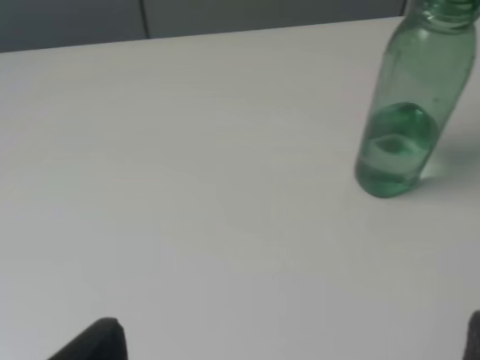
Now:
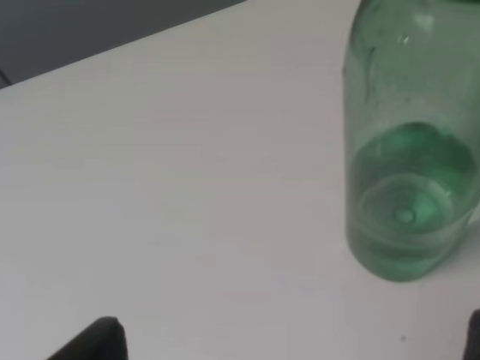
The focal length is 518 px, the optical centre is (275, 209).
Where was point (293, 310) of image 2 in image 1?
[319, 200]
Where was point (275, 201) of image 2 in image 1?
[320, 145]
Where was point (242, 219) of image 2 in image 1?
[299, 149]
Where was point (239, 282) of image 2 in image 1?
[291, 180]
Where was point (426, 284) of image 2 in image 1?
[396, 204]
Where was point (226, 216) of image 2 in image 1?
[290, 146]
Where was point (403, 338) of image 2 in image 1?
[377, 225]
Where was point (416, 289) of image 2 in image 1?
[390, 205]
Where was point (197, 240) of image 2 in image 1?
[271, 154]
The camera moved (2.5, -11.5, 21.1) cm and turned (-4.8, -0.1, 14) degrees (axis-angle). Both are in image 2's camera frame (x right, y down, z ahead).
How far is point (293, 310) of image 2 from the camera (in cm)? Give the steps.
Match in image 1: (319, 200)
Lens distortion: small
Without the rotation = (319, 200) rotated by (4.8, 0.1, -14) degrees = (311, 146)
Parallax in y = 146 - 310 = -164 px
Pixels from centre = 146 - 209 = -63 px
Depth = (focal length * move down - pixels from centre * move ahead) / parallax = (518 * (-11.5) - (-63) * 21.1) / (-164) = (-5957 - (-1329.3)) / (-164) = -4627.7 / (-164) = 28.2 cm
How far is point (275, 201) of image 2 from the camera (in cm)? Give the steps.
Match in image 1: (320, 145)
Lens distortion: small
Without the rotation = (320, 145) rotated by (4.8, 0.1, -14) degrees = (299, 91)
Parallax in y = 91 - 201 = -110 px
Pixels from centre = 91 - 209 = -118 px
Depth = (focal length * move down - pixels from centre * move ahead) / parallax = (518 * (-11.5) - (-118) * 21.1) / (-110) = (-5957 - (-2489.8)) / (-110) = -3467.2 / (-110) = 31.5 cm
